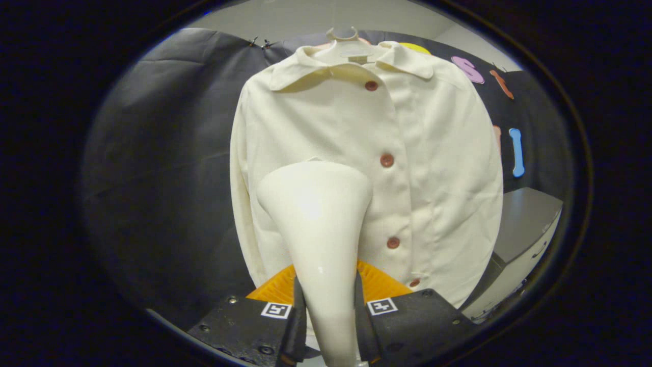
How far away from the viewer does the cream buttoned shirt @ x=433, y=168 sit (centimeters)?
16.2 cm.
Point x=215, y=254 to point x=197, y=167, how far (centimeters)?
28.5 cm.
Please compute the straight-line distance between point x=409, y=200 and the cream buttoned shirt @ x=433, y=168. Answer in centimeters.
5.2 cm.
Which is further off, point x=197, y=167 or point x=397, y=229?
Point x=197, y=167.
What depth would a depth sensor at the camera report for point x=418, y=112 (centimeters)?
15.7 cm.
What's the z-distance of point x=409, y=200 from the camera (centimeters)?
16.8 cm.
